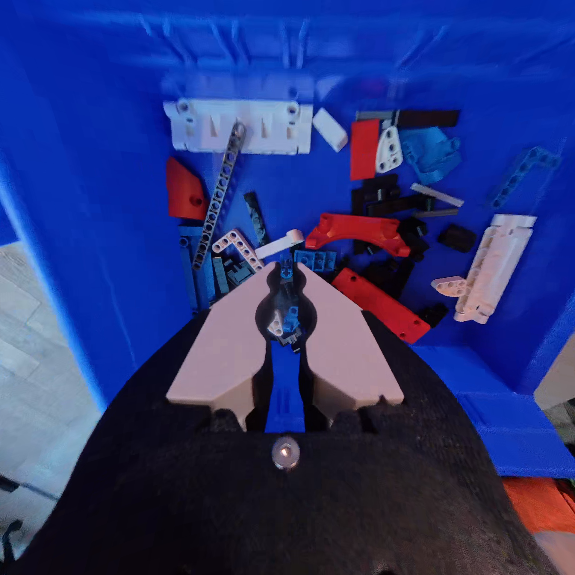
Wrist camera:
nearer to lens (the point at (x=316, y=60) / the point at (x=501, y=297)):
the point at (x=316, y=60)
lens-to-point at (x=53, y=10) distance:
7.6 centimetres
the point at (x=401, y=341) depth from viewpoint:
8.2 centimetres
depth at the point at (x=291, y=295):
19.8 centimetres
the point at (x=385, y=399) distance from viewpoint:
6.4 centimetres
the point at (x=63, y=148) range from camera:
9.7 centimetres
